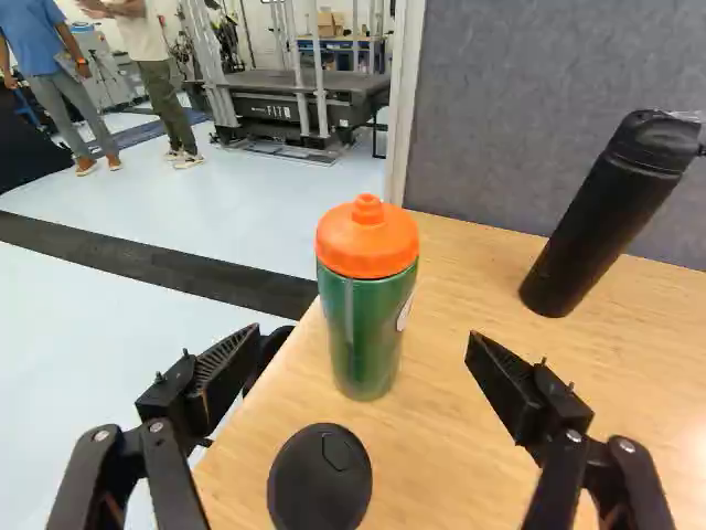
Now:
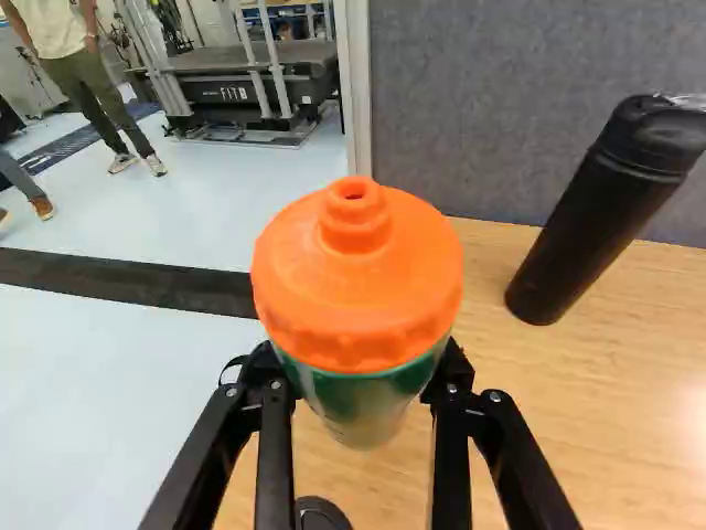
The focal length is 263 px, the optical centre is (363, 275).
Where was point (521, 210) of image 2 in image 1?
[540, 223]
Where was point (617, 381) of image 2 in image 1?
[621, 371]
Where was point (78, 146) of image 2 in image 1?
[127, 144]
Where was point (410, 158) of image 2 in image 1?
[442, 166]
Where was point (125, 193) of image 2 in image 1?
[167, 188]
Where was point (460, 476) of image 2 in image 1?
on the gripper
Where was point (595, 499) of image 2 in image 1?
hidden
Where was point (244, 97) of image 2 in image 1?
[287, 116]
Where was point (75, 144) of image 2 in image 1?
[125, 141]
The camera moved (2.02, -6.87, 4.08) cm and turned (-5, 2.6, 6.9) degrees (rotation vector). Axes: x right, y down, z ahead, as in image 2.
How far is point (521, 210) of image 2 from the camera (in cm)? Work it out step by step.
In image 1: (540, 223)
Lens distortion: small
With the camera's turn undone = (540, 223) rotated by (5, -2.6, -6.9) degrees = (518, 180)
Disparity in y = 180 - 210 = -30 px
Pixels from centre = 180 - 275 = -95 px
Depth = (focal length * move down - pixels from centre * move ahead) / disparity = (263 * (-6.87) - (-95) * 4.08) / (-30) = (-1806.81 - (-387.6)) / (-30) = -1419.21 / (-30) = 47.3 cm
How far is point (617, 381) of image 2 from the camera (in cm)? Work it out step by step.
In image 1: (621, 371)
Lens distortion: small
With the camera's turn undone = (621, 371) rotated by (5, -2.6, -6.9) degrees = (601, 314)
Disparity in y = 314 - 381 = -67 px
Pixels from centre = 314 - 275 = 39 px
Depth = (focal length * move down - pixels from centre * move ahead) / disparity = (263 * (-6.87) - 39 * 4.08) / (-67) = (-1806.81 - 159.12) / (-67) = -1965.93 / (-67) = 29.3 cm
